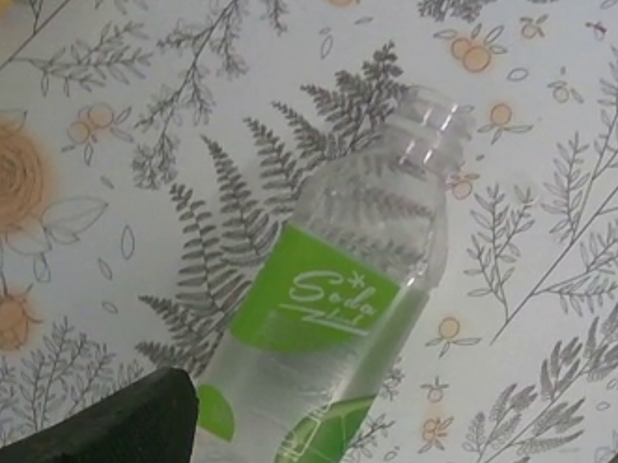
Prompt: How much further from the lens than point <312, 286> is point <107, 299>, in millimeters? Just the number.
Response: 61

Prompt: please estimate depth for point <551, 392>
[millimeters] Just the number.
Response: 290

Prompt: What's the depth to point <527, 193>, in millimeters? Just the number.
Response: 293

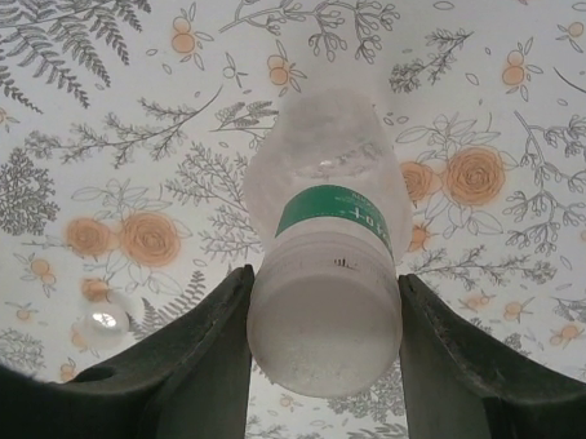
Prompt: How much further from the lens than point <359, 239> is point <297, 32>, in millimeters? Just the number.
Response: 156

Prompt: please estimate depth for point <364, 292>
[millimeters] Just the number.
Response: 122

Prompt: What's the depth to point <556, 67>, in millimeters? Just the number.
Response: 288

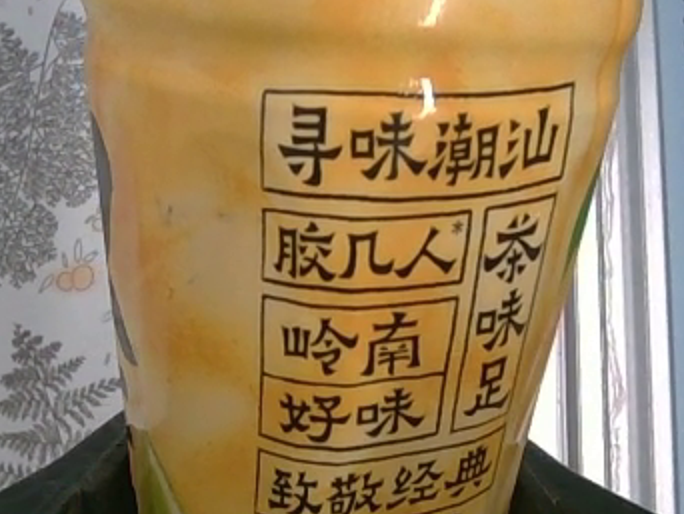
Prompt: How much further from the lens than point <507, 197> is point <45, 85>, in millimeters? Just the number.
Response: 281

Prompt: please estimate depth for point <595, 219>
[millimeters] Just the number.
Response: 352

Prompt: What's the depth to point <351, 243>, in millimeters? Just the number.
Response: 70

